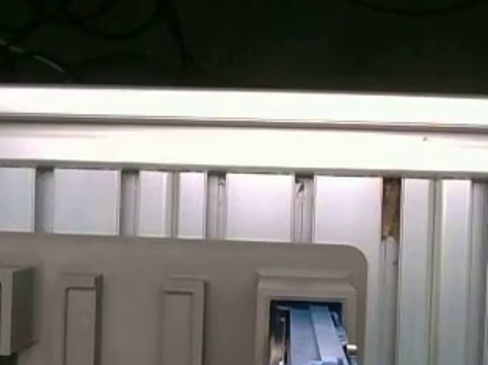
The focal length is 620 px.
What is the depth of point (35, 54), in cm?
113.5
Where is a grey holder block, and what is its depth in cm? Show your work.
Pixel: (182, 321)
Opposite edges: (161, 347), (203, 348)
Apparent size = sqrt((203 - 161)^2 + (348 - 347)^2) = 42 px
Real size ≈ 1.8 cm
Depth = focal length * real size / apparent size = 620 * 1.8 / 42 = 26.6 cm
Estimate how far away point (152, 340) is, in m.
0.272
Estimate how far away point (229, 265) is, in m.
0.274
